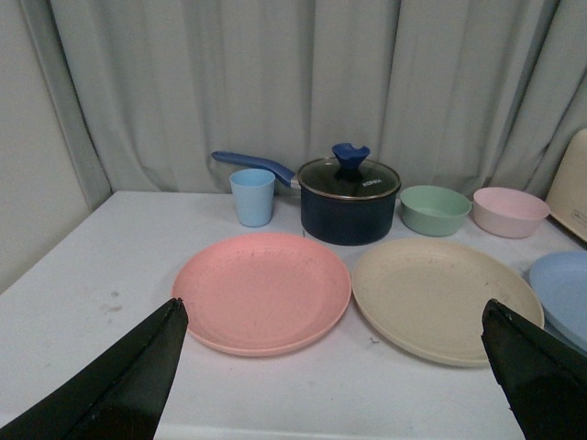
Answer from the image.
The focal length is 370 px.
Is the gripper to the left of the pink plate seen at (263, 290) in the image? No
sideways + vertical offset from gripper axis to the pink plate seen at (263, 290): It's 4.7 centimeters left and 25.0 centimeters down.
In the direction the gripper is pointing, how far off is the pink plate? The pink plate is 30.3 centimeters ahead.
